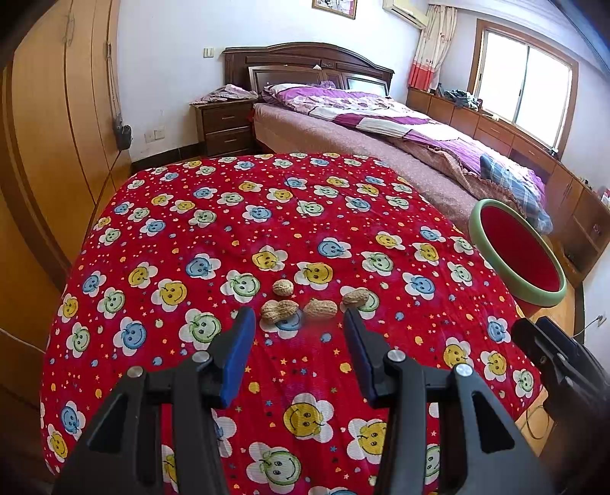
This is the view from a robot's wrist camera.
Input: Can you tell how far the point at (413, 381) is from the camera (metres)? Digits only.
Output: 0.06
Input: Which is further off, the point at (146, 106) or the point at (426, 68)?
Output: point at (426, 68)
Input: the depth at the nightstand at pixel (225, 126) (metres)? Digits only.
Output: 1.52
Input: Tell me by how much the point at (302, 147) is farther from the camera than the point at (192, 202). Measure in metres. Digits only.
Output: 0.87
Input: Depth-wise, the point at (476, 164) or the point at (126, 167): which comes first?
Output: point at (476, 164)
